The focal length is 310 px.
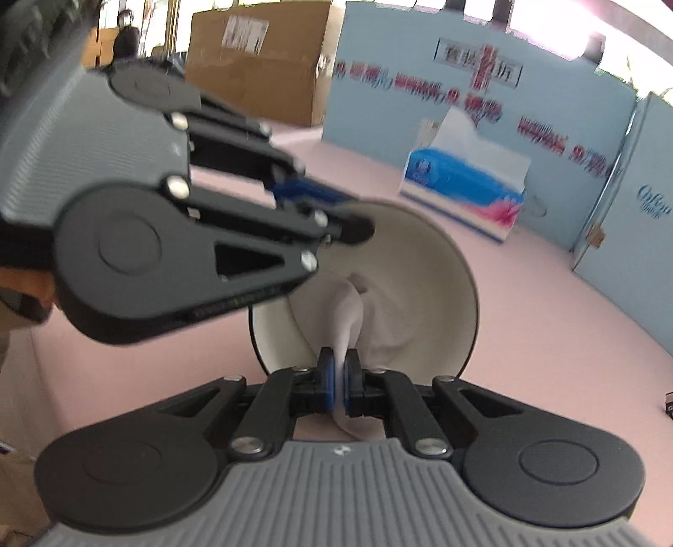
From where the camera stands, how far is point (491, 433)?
2.23 inches

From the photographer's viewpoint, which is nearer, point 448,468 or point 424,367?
point 448,468

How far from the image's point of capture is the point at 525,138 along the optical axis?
0.359m

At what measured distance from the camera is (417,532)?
3.4 centimetres

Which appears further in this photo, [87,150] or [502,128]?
[502,128]

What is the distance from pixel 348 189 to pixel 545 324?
29.0 centimetres

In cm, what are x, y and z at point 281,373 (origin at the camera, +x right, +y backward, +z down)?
(-1.9, -9.7, 3.1)

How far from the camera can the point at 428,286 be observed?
0.148m

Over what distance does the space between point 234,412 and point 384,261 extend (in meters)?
0.101

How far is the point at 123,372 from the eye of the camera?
0.533ft

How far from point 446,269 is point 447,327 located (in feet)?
0.091

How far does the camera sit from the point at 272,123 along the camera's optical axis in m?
0.618

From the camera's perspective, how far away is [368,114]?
1.573 feet

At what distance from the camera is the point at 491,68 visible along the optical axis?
333mm

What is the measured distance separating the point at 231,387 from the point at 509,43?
502 mm

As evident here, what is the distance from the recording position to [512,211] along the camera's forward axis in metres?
0.330

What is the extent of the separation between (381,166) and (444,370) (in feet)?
1.372

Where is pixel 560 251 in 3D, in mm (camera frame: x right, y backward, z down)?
(335, -386, -41)

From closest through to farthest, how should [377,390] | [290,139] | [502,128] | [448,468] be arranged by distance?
[448,468] < [377,390] < [502,128] < [290,139]

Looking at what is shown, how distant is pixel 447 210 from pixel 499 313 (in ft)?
0.554

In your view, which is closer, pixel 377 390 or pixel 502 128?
pixel 377 390

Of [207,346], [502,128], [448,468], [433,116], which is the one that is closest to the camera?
[448,468]

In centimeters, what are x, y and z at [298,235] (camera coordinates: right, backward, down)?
(-1.6, -12.1, -1.7)
